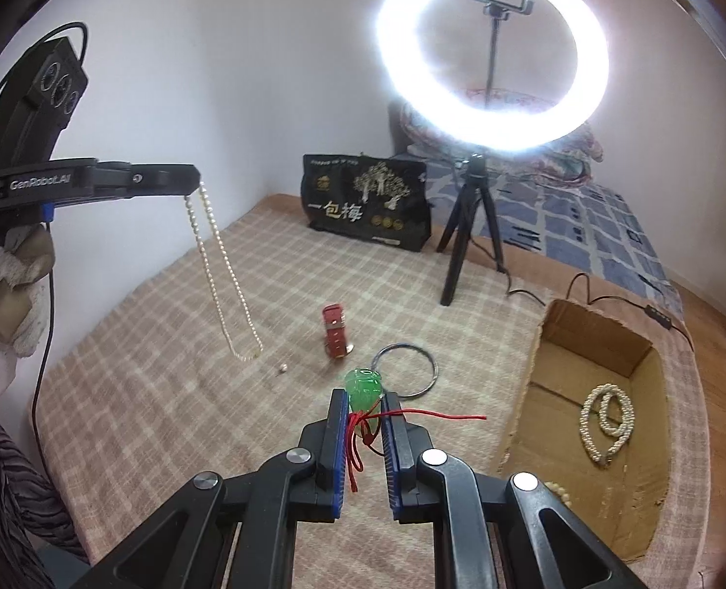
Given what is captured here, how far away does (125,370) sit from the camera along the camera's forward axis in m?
0.311

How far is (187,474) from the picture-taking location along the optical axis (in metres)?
0.215

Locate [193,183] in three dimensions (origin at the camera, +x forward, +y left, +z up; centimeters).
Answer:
(14.4, 9.6, 6.6)

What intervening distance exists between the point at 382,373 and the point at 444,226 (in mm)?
354

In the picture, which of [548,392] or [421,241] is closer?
[548,392]

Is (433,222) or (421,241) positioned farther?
(433,222)

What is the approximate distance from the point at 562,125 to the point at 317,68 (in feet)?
2.244

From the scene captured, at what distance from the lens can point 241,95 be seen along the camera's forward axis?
19.93 inches

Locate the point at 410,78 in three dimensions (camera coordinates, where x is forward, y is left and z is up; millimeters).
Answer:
(292, -58, 264)

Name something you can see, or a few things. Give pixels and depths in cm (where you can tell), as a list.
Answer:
- cardboard box [597, 342]: 28.0 cm
- beaded necklace [607, 422]
- ring [405, 370]

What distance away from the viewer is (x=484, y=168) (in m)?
0.338

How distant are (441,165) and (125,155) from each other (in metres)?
0.953

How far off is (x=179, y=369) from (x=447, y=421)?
31.5cm

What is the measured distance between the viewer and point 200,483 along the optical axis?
0.054 metres

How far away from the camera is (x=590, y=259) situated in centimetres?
51.1

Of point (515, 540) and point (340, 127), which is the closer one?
point (515, 540)

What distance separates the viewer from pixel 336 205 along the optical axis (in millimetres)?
519

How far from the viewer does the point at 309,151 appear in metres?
0.754
